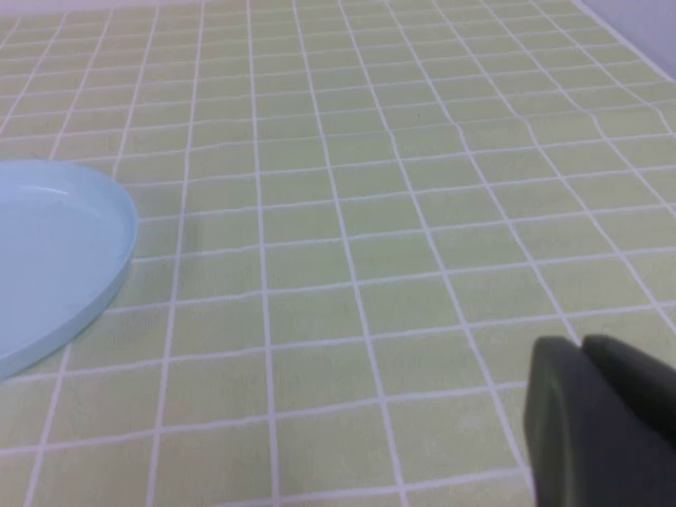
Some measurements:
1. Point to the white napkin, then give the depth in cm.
No white napkin in this image
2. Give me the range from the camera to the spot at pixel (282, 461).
26.6cm
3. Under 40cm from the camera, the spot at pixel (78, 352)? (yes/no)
Yes
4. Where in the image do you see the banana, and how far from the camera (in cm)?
Can't see any banana
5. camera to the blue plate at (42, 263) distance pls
36.4cm
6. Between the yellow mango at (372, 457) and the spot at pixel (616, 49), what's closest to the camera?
Not in frame
